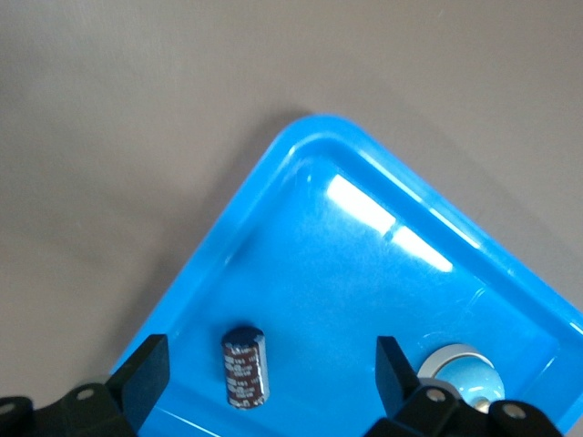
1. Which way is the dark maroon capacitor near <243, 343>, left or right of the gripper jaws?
It's left for the dark maroon capacitor near <243, 343>.
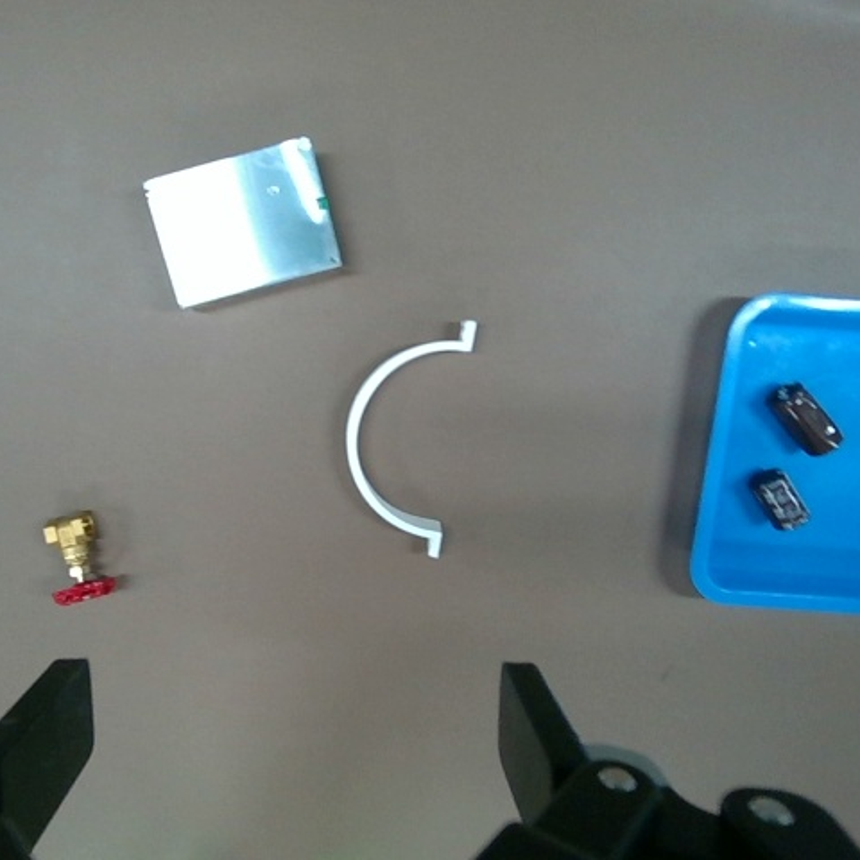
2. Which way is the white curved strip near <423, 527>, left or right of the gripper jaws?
It's right for the white curved strip near <423, 527>.
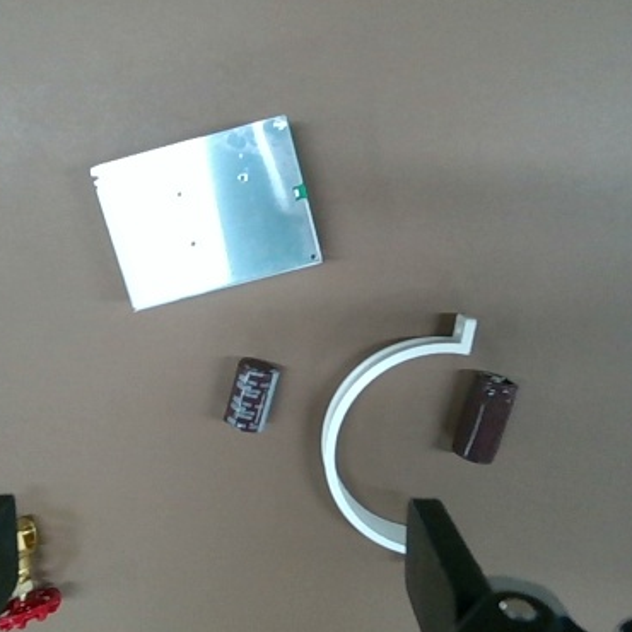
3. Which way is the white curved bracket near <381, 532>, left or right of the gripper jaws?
It's right for the white curved bracket near <381, 532>.
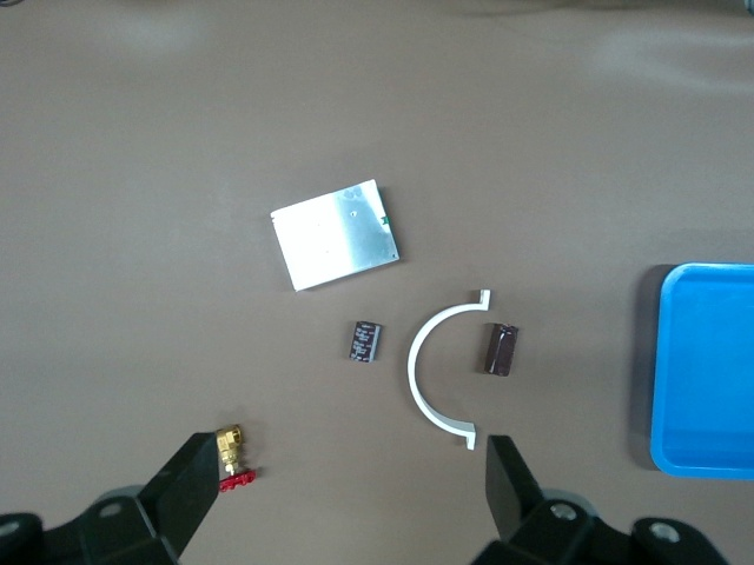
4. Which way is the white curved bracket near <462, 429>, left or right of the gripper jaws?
It's right for the white curved bracket near <462, 429>.
